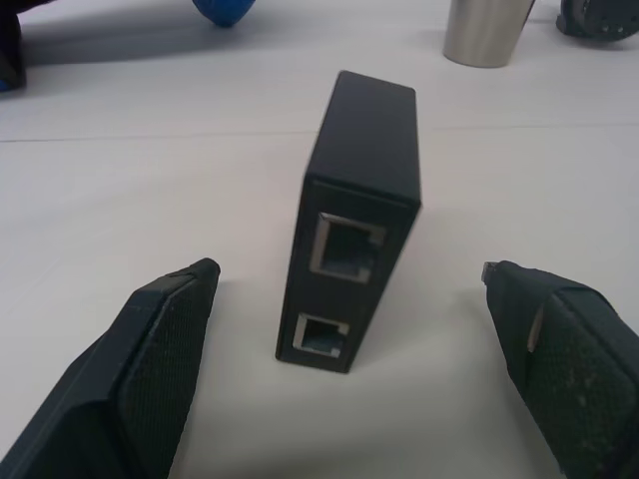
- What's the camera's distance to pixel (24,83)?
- Pixel (24,83) sits 23.2 cm from the camera.
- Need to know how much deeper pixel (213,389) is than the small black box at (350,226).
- The range offset of pixel (213,389) beyond the small black box at (350,226) is 2.5 cm.
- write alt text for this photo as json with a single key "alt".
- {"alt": "a small black box with two square sockets standing on a white table between two dark gripper fingers"}
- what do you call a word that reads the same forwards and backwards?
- it's called a palindrome, like 'level'.
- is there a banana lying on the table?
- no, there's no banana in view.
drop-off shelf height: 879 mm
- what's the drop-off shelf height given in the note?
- 879 mm
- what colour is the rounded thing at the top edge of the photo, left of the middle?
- blue
